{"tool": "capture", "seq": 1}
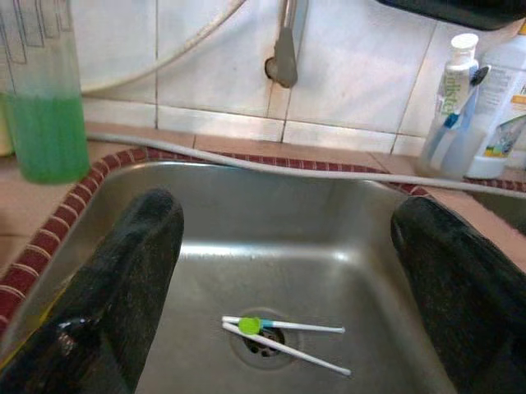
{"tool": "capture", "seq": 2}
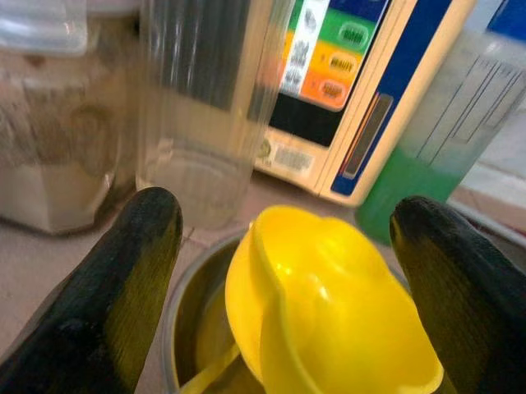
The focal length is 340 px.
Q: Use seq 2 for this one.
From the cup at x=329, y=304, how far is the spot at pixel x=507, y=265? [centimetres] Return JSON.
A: {"result_cm": 12.9}
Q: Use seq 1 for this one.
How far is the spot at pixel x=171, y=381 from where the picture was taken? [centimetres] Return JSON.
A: {"result_cm": 33.6}
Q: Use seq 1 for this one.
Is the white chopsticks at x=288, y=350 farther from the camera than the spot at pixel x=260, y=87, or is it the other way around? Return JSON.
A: {"result": "spot at pixel x=260, y=87"}
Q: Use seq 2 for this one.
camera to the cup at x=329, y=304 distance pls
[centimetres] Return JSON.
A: {"result_cm": 18.4}
